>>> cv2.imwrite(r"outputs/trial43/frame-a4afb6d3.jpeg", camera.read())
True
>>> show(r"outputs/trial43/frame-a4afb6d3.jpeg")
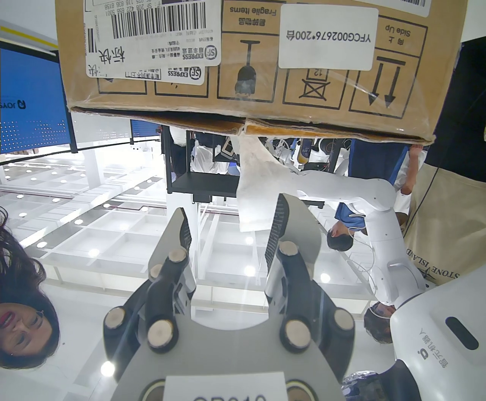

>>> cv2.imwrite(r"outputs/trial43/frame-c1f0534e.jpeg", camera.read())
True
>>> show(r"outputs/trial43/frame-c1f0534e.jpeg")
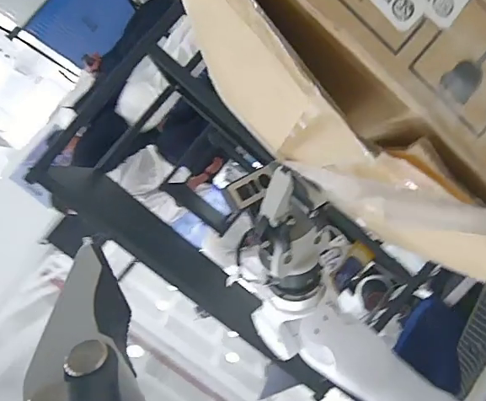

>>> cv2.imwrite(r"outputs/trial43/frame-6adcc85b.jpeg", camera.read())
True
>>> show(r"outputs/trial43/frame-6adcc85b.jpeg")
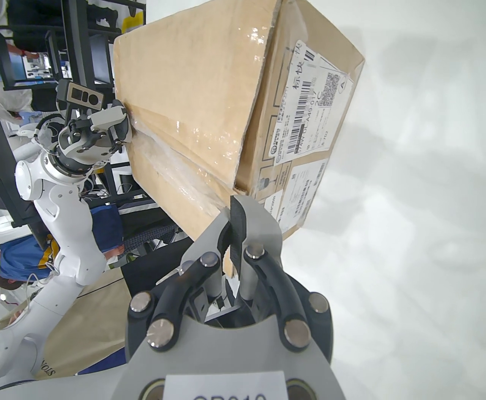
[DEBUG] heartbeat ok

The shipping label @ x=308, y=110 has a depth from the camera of 14.8 centimetres.
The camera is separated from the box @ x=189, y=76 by 14.6 centimetres.
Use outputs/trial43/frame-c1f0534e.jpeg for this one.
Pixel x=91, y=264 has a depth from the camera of 11.5 centimetres.
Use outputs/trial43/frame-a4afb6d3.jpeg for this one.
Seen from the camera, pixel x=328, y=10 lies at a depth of 8.2 centimetres.
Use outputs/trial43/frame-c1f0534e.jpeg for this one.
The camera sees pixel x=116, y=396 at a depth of 7.7 centimetres.
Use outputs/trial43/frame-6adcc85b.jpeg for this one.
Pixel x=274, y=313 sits 6.2 centimetres from the camera.
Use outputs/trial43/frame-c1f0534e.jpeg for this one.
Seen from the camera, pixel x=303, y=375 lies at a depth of 86.5 centimetres.
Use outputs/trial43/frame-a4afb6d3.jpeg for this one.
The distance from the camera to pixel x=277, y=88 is 9.9 centimetres.
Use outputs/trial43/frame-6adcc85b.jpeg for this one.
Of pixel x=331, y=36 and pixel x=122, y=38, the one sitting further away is pixel x=122, y=38.
